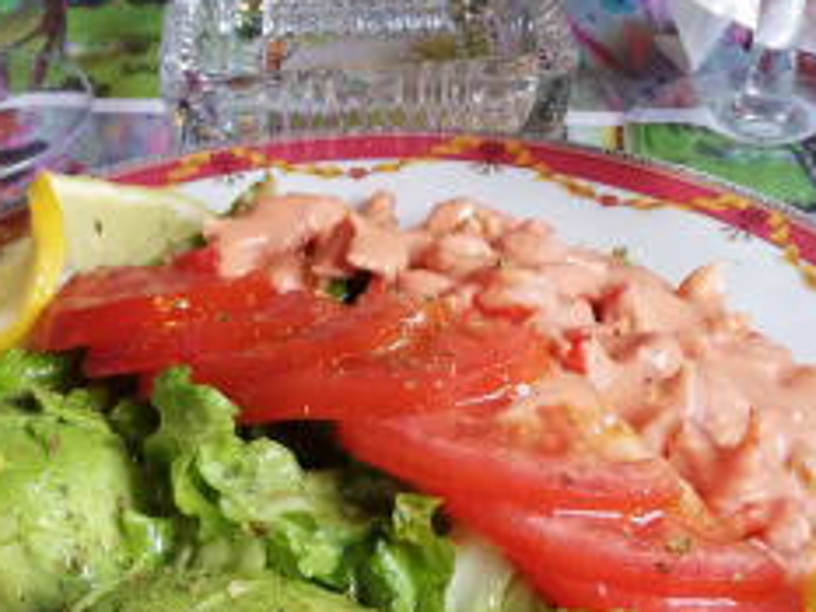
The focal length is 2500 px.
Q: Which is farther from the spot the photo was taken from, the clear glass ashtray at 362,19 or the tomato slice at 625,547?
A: The clear glass ashtray sits farther back.
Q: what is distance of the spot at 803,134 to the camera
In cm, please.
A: I'd estimate 60.9 cm.
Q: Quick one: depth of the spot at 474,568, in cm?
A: The camera is 45.5 cm from the spot at 474,568.
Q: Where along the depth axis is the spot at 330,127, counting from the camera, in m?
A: About 0.586 m from the camera.
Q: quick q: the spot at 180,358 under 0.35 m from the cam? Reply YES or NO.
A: NO
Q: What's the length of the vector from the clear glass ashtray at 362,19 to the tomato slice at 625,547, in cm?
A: ~21.8 cm
